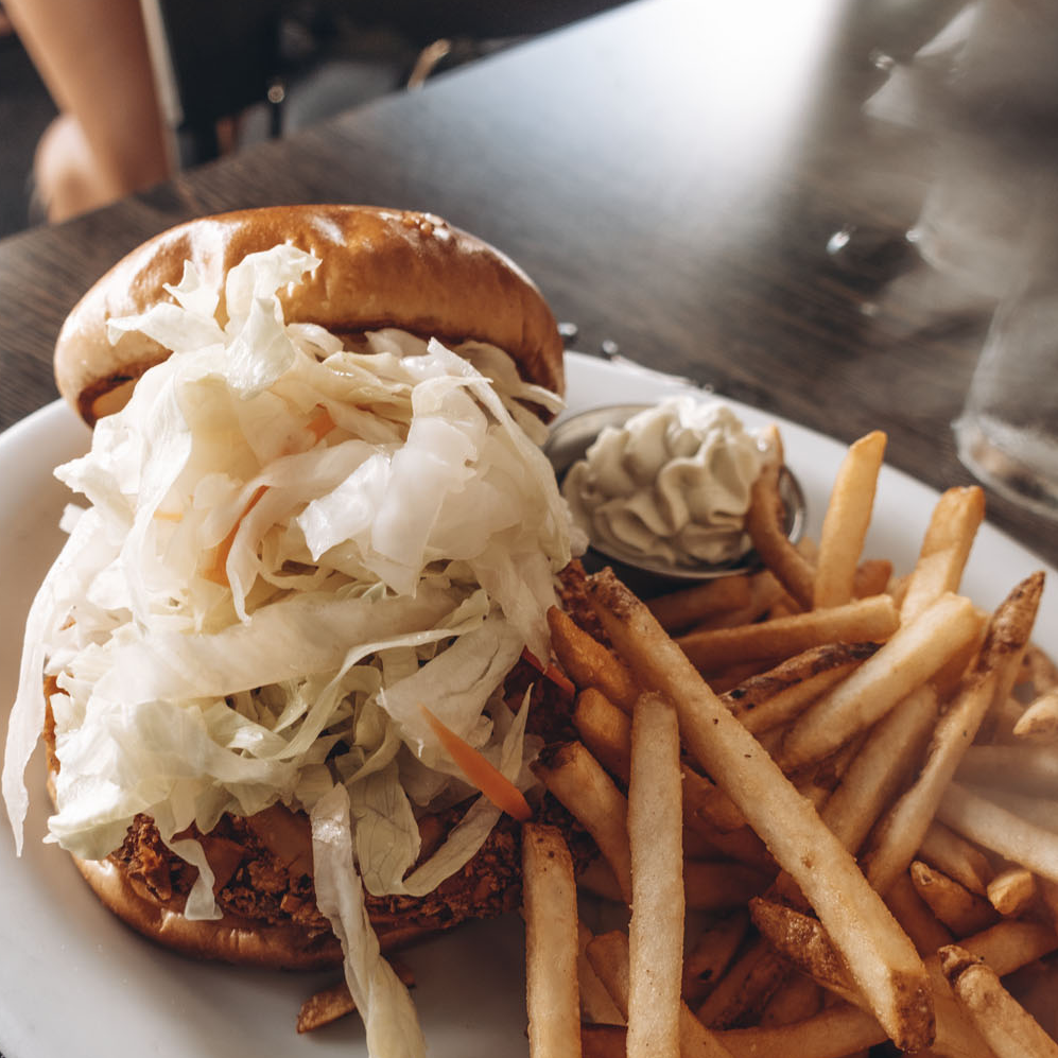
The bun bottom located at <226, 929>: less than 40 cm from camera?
Yes.
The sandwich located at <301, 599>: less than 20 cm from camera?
No.
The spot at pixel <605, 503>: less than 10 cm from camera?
No.
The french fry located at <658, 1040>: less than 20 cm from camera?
No.
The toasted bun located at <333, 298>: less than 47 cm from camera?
Yes.
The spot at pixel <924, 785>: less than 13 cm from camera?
No.
